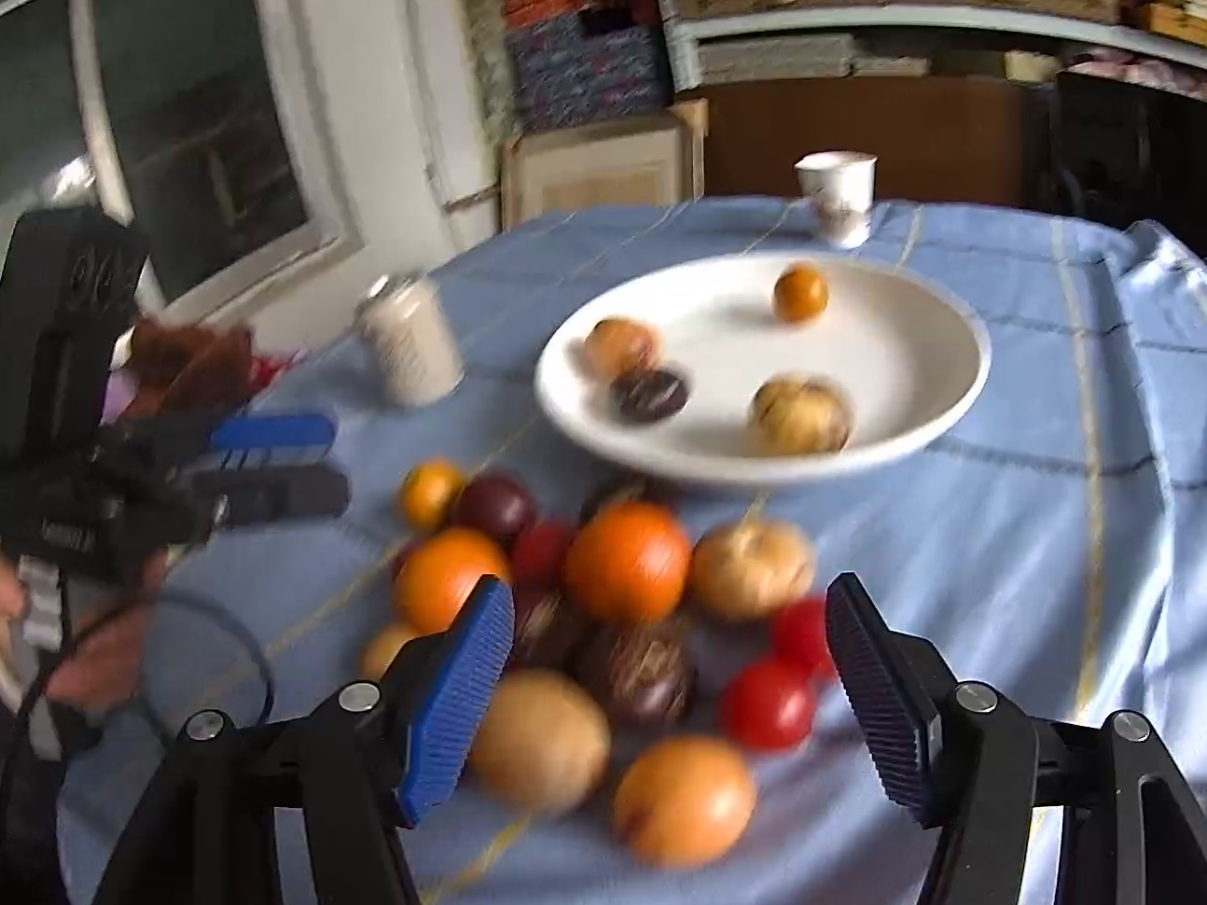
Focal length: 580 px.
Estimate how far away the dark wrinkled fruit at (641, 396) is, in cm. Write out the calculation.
True size ≈ 4.0 cm
Endpoints: (612, 399), (689, 393)
Size in the image = √((689 − 612)² + (399 − 393)²) = 77 px
Depth = focal length × true size ÷ size in the image = 580 × 4.0 ÷ 77 = 30.1 cm
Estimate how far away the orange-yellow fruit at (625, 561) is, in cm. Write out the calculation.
True size ≈ 4.3 cm
Endpoints: (569, 550), (686, 574)
Size in the image = √((686 − 569)² + (574 − 550)²) = 119 px
Depth = focal length × true size ÷ size in the image = 580 × 4.3 ÷ 119 = 21.0 cm
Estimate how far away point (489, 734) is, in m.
0.146
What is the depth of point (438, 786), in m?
0.071
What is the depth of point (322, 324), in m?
1.260
